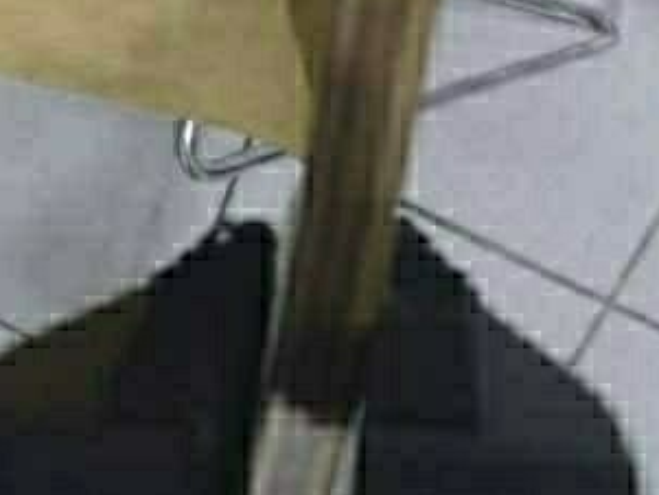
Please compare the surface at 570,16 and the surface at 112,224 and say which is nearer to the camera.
surface at 570,16

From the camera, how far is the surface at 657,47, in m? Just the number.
0.863

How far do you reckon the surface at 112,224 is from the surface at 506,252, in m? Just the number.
0.296

